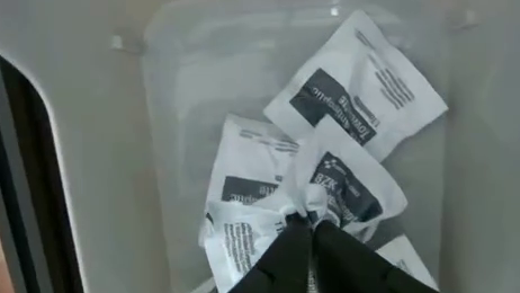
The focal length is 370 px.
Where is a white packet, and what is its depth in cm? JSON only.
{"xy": [358, 83], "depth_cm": 13.5}
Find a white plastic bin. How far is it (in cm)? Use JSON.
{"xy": [79, 6], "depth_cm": 11.0}
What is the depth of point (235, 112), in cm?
15.1
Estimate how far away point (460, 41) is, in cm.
13.5
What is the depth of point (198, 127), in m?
0.15
